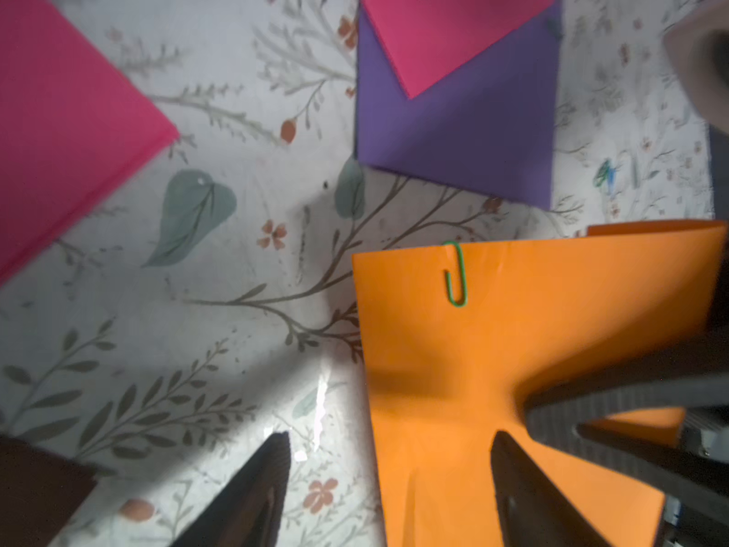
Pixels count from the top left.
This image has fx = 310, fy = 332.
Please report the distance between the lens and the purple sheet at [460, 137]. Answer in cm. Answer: approx. 16.0 cm
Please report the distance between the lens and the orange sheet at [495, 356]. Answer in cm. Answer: approx. 9.9 cm
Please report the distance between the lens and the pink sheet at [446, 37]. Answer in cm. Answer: approx. 15.3 cm
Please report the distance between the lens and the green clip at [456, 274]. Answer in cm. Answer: approx. 9.4 cm
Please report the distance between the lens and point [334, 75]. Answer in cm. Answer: approx. 12.8 cm
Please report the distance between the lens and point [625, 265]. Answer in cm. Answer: approx. 8.0 cm
